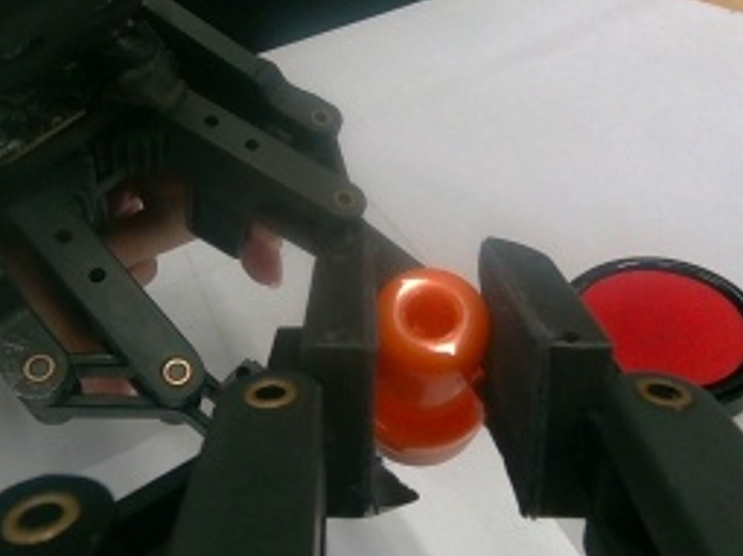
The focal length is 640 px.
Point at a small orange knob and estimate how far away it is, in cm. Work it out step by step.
Position in the image: (429, 307)
Opposite edges: (428, 461), (435, 269)
Size in pixels = sqrt((435 - 428)^2 + (461 - 269)^2) = 192 px
True size ≈ 2.9 cm
Depth = focal length * true size / size in pixels = 640 * 2.9 / 192 = 9.7 cm
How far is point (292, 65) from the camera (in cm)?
47.2
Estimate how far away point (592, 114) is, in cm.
35.0
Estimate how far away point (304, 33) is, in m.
0.575
